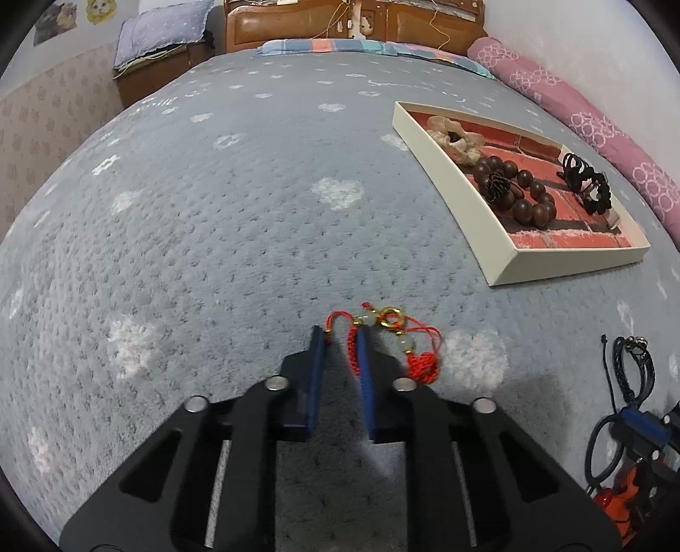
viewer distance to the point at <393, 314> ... 13 cm
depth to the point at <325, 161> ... 22 cm
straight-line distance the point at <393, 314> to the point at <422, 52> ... 155 cm
